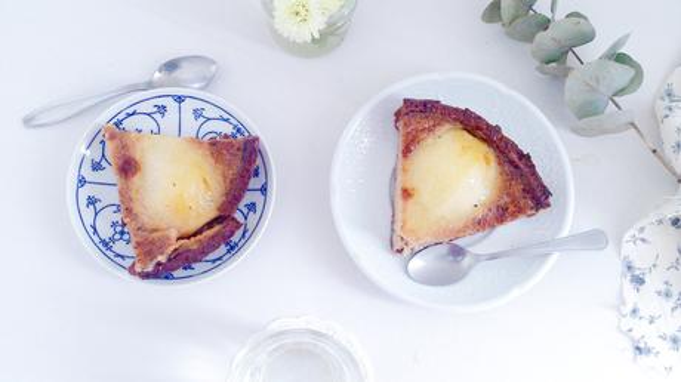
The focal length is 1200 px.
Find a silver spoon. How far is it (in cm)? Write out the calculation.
Position in the image: (468, 259)
Edge pixels: (407, 271), (606, 237)
Size in pixels = sqrt((606 - 407)**2 + (271 - 237)**2) = 202 px
Real size ~ 14.0 cm
Distance = focal length * real size / size in pixels = 1200 * 14.0 / 202 = 83.2 cm
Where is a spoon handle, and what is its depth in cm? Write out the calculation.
Position in the image: (76, 105)
Edge pixels: (24, 123), (150, 83)
Size in pixels = sqrt((150 - 24)**2 + (123 - 83)**2) = 132 px
Real size ~ 9.5 cm
Distance = focal length * real size / size in pixels = 1200 * 9.5 / 132 = 86.4 cm
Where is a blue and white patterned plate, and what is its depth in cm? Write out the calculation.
Position in the image: (162, 122)
Edge pixels: (67, 199), (267, 151)
Size in pixels = sqrt((267 - 67)**2 + (199 - 151)**2) = 206 px
Real size ~ 14.5 cm
Distance = focal length * real size / size in pixels = 1200 * 14.5 / 206 = 84.5 cm
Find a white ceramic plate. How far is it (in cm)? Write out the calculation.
Position in the image: (375, 188)
Edge pixels: (333, 168), (570, 218)
Size in pixels = sqrt((570 - 333)**2 + (218 - 168)**2) = 242 px
Real size ~ 17.1 cm
Distance = focal length * real size / size in pixels = 1200 * 17.1 / 242 = 84.8 cm
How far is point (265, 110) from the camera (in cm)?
86.9
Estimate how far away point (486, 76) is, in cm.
87.4
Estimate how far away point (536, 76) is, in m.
0.878
